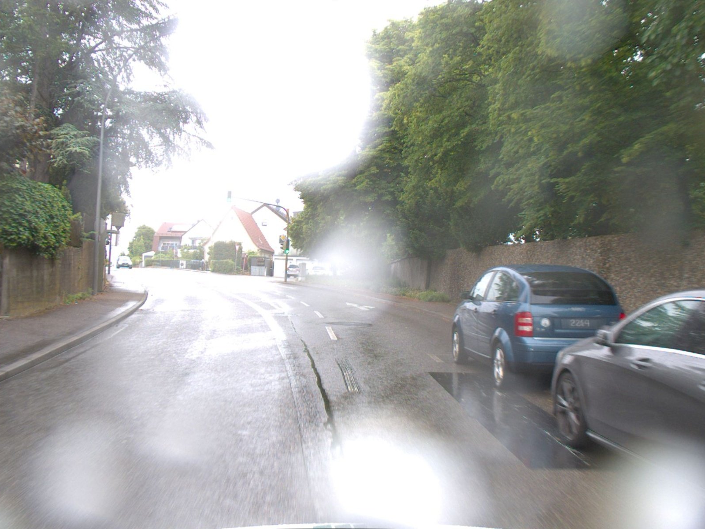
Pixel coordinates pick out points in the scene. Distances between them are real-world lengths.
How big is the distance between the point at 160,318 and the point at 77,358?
24.4 feet

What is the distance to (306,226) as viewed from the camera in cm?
6038

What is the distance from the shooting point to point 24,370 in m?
9.63

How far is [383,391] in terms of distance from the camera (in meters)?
8.69

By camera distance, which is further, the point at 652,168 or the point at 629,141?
the point at 652,168

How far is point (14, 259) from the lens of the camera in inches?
626

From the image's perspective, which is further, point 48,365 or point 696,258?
point 696,258

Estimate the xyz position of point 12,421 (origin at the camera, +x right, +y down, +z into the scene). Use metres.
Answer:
(-3.30, 1.46, 6.83)

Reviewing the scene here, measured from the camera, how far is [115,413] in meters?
7.08

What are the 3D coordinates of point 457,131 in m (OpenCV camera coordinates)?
(3.51, -4.24, 23.82)

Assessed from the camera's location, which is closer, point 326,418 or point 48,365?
point 326,418

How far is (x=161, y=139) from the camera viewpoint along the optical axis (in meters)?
29.7

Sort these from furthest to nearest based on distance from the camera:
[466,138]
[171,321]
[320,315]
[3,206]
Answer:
[466,138] → [320,315] → [171,321] → [3,206]

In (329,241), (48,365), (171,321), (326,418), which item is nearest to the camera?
(326,418)

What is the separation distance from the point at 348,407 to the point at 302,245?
55.7 metres

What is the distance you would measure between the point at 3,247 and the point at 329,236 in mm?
41683

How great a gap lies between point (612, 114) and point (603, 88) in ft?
1.76

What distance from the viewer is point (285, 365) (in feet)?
34.9

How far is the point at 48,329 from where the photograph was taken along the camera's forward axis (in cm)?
1444

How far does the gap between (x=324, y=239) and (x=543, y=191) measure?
3876 cm

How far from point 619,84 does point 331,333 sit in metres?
7.44

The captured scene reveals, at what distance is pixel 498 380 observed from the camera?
8.76 metres

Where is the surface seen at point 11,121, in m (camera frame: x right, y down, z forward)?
(-7.78, -3.10, 16.00)
